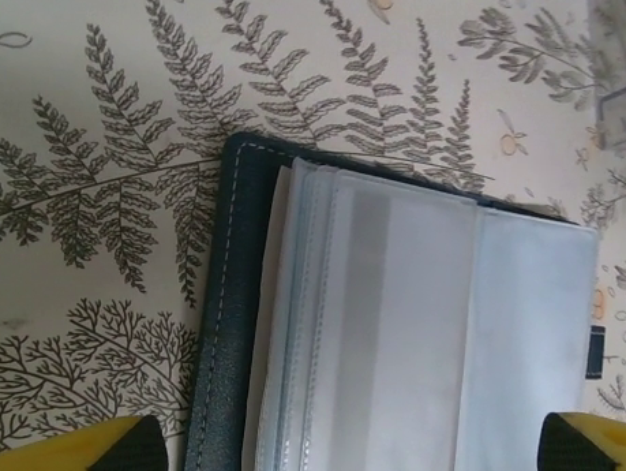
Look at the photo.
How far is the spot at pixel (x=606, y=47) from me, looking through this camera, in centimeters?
24 cm
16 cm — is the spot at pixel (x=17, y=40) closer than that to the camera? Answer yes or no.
Yes
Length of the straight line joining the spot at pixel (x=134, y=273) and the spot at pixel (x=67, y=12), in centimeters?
6 cm
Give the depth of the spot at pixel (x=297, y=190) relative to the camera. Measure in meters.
0.14 m
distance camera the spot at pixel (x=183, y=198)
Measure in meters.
0.13 m
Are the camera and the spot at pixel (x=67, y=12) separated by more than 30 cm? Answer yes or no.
No
